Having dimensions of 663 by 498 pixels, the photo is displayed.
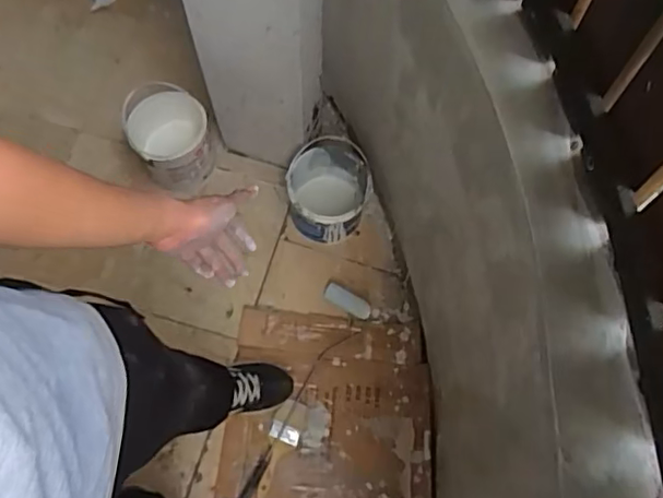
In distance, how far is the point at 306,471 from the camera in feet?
4.397

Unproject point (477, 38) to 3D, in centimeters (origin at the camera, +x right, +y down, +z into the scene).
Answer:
(19.4, -28.0, 79.0)

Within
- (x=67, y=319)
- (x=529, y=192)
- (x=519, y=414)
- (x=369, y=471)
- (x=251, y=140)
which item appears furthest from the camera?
(x=251, y=140)

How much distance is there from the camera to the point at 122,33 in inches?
68.97

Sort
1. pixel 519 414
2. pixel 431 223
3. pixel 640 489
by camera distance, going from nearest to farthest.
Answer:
pixel 640 489
pixel 519 414
pixel 431 223

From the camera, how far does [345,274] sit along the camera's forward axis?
4.902ft

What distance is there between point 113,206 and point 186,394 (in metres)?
0.329

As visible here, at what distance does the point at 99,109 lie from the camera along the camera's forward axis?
67.33 inches

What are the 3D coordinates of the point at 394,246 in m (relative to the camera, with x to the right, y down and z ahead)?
(0.156, -0.011, 1.513)

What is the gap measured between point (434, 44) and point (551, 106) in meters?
0.234

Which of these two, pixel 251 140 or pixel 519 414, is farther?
pixel 251 140

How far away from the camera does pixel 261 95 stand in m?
1.277

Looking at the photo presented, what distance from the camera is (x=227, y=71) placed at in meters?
1.227

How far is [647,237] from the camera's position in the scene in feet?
1.899

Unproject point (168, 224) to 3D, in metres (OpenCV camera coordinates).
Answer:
(-0.158, -0.025, 0.594)

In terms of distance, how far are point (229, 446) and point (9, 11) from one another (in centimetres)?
148.9

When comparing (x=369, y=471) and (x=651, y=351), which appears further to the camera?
(x=369, y=471)

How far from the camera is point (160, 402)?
68.6cm

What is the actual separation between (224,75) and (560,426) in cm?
94.2

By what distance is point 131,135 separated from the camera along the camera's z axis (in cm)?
144.3

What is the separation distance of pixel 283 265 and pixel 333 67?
484 millimetres

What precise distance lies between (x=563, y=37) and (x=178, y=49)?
4.265ft

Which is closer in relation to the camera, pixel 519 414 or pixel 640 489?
pixel 640 489
